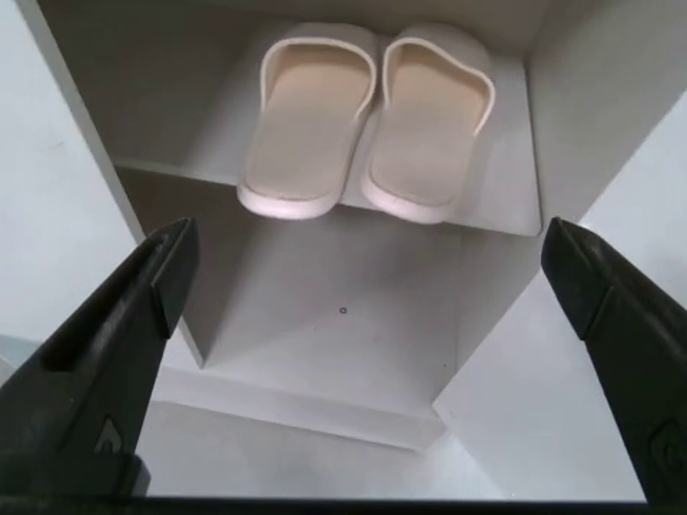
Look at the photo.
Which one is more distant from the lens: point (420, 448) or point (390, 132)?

Point (420, 448) is the farther one.

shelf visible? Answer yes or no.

yes

